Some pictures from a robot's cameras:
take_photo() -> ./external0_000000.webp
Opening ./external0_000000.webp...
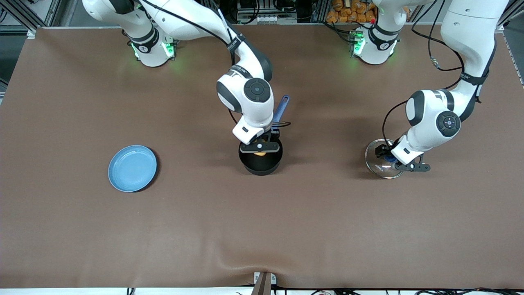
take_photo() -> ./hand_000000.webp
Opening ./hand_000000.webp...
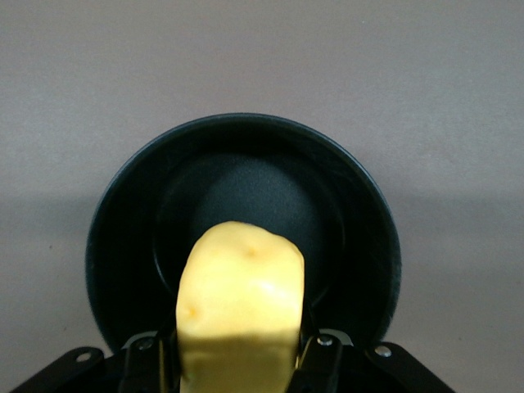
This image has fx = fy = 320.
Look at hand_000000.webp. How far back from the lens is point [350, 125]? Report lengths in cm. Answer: 24.7 cm
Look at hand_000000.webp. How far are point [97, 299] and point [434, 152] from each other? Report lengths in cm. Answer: 25.7 cm
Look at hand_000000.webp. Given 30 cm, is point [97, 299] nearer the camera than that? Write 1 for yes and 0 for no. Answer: 1
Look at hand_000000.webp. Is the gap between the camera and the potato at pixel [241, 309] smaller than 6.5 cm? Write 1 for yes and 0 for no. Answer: 0
